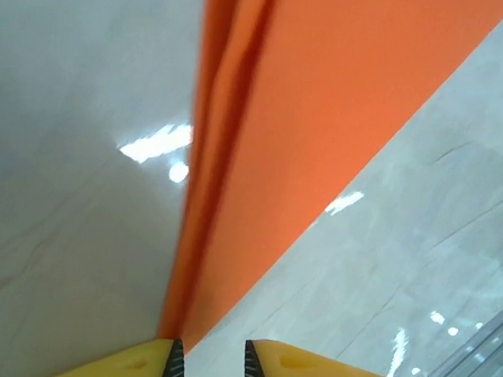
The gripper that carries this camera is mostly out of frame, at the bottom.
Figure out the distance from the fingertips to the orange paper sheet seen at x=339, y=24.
7.2 cm
